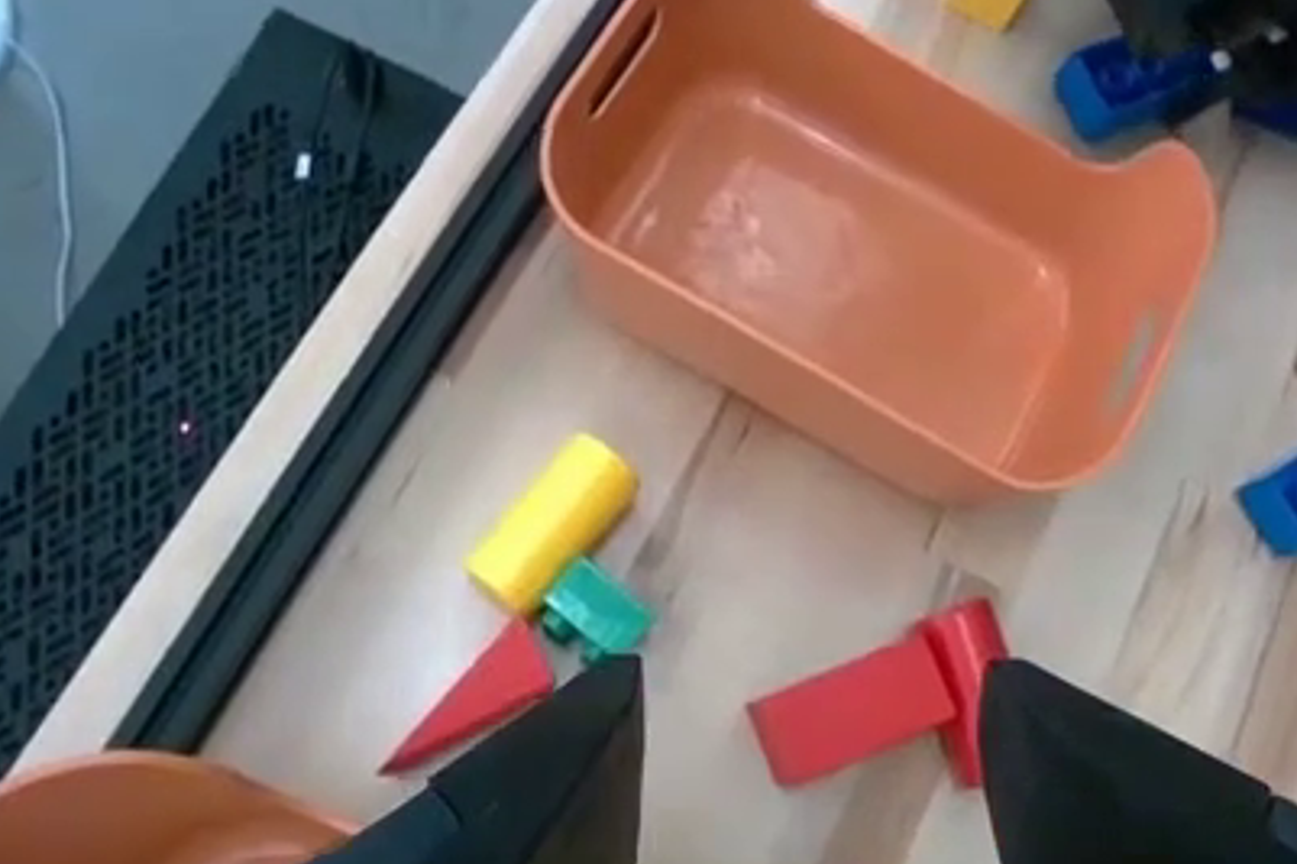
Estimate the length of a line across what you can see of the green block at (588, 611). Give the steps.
Actual size ≈ 3.3 cm
Edges: (553, 584), (635, 648)
Size in the image = sqrt((635 - 553)^2 + (648 - 584)^2) = 104 px
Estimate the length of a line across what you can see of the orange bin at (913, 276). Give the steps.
Actual size ≈ 21.0 cm
Edges: (587, 59), (1156, 381)
Size in the image = sqrt((1156 - 587)^2 + (381 - 59)^2) = 654 px
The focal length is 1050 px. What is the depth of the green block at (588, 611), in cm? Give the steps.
Depth = focal length * actual size / size in the image = 1050 * 3.3 / 104 = 33.3 cm
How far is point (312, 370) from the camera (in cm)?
36.6
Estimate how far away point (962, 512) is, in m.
0.40
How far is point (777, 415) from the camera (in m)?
0.38
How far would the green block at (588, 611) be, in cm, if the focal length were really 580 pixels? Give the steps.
Depth = focal length * actual size / size in the image = 580 * 3.3 / 104 = 18.4 cm
